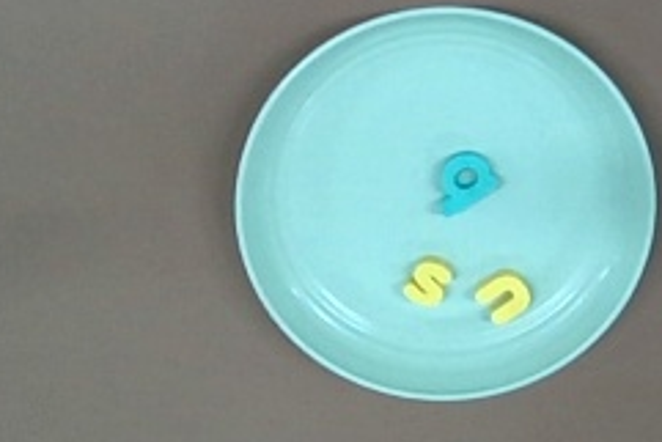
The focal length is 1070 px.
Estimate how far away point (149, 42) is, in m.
0.501
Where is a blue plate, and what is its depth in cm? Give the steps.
Location: (454, 138)
Endpoints: (237, 204), (655, 204)
Apparent size = 655 - 237 = 418 px
Physical size ≈ 19.7 cm
Distance from the camera = focal length * physical size / apparent size = 1070 * 19.7 / 418 = 50.4 cm
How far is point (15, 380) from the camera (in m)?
0.551
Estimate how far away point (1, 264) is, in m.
0.532
